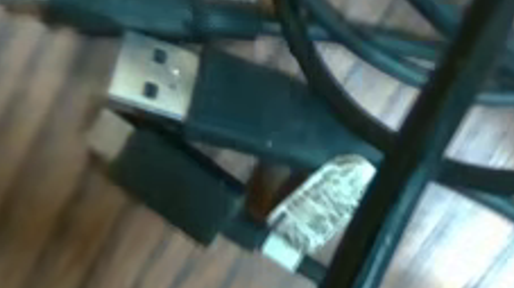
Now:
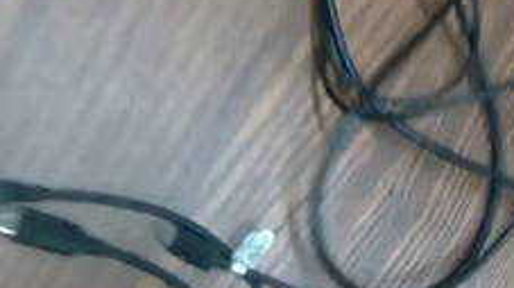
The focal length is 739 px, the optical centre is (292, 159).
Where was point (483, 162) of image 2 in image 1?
out of view
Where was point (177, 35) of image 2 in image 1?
out of view
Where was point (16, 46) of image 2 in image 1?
out of view
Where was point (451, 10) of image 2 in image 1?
out of view
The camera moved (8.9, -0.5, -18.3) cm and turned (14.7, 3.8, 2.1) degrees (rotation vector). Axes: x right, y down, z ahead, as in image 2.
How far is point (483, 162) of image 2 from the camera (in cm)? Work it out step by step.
Same point in image 1: out of view, so can't triangulate
Depth ≈ 35.8 cm
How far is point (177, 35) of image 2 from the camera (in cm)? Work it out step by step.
Same point in image 1: out of view, so can't triangulate
Depth ≈ 33.0 cm
